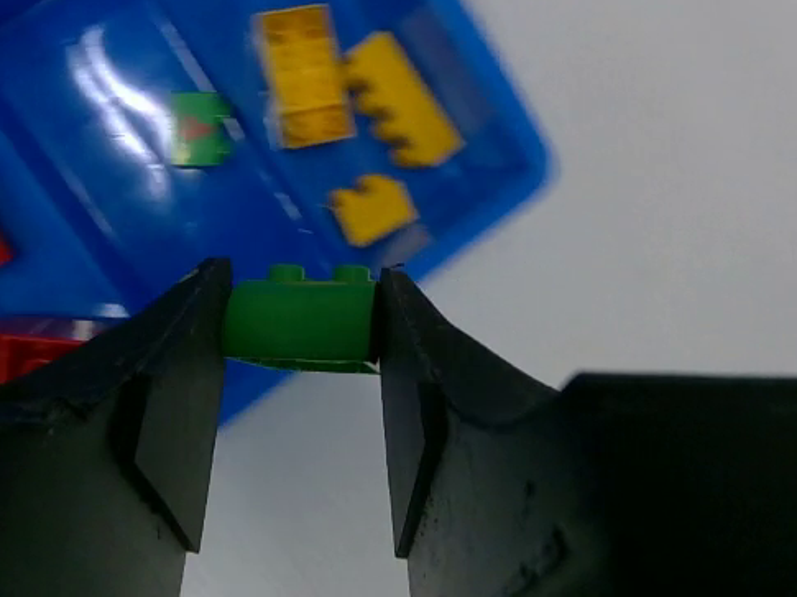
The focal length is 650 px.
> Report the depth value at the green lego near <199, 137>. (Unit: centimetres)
approximately 27.7cm
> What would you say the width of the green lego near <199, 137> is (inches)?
approximately 0.8in
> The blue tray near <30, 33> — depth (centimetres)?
approximately 29.1cm
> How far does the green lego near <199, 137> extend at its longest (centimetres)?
approximately 3.1cm
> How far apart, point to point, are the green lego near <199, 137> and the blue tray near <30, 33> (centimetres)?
approximately 9.5cm
